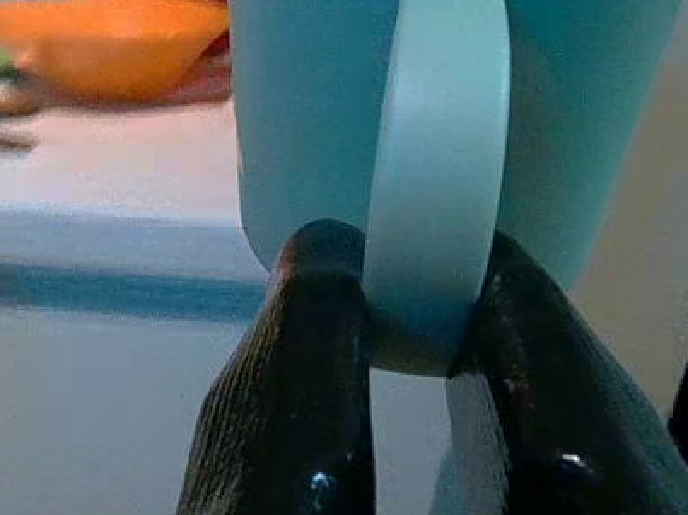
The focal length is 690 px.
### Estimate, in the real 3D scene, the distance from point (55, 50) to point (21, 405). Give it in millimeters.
Point (55, 50) and point (21, 405) sit about 224 mm from each other.

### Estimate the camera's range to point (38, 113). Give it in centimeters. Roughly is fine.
The z-distance from the camera to point (38, 113) is 46 cm.

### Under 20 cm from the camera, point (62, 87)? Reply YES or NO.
NO.

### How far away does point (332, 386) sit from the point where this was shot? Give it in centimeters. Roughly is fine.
Looking through the camera, point (332, 386) is about 6 cm away.

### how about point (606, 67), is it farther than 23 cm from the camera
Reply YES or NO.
NO.

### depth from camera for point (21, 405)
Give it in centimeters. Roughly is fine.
In camera coordinates, point (21, 405) has a depth of 43 cm.

